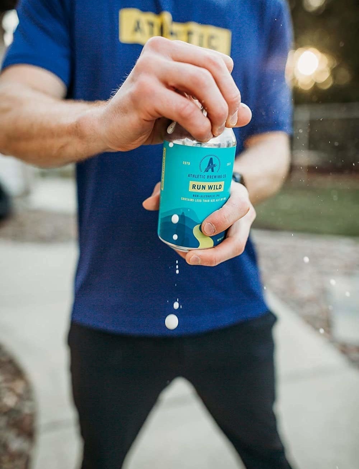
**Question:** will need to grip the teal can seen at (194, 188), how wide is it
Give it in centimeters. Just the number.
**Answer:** 6.3

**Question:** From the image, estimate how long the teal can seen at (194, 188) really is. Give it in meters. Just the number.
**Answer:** 0.118

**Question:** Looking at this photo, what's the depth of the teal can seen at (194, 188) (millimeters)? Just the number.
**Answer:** 577

